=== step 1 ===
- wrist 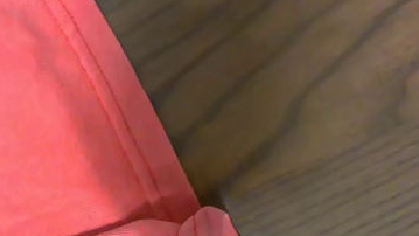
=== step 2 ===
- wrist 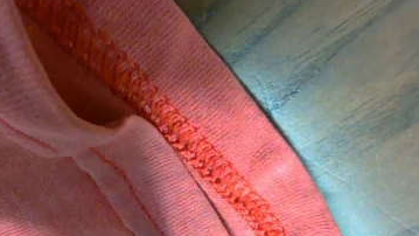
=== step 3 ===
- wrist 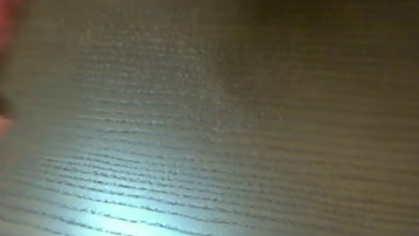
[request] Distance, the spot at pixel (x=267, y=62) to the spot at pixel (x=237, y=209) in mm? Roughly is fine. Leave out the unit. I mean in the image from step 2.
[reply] 36
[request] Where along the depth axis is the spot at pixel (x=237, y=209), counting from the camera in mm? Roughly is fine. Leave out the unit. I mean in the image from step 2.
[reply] 90
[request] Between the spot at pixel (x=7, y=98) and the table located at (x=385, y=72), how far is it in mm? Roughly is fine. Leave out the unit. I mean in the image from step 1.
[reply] 149
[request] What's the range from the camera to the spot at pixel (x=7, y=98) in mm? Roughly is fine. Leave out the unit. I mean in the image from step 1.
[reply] 147
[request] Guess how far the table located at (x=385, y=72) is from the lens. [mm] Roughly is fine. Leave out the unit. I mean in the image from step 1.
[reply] 155
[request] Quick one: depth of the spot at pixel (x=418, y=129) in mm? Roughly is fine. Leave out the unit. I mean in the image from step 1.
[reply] 153
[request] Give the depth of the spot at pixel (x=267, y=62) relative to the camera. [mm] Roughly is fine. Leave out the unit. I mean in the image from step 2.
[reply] 75
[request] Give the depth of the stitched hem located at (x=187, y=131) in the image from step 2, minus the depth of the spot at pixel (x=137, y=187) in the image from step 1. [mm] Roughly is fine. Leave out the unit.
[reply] -69
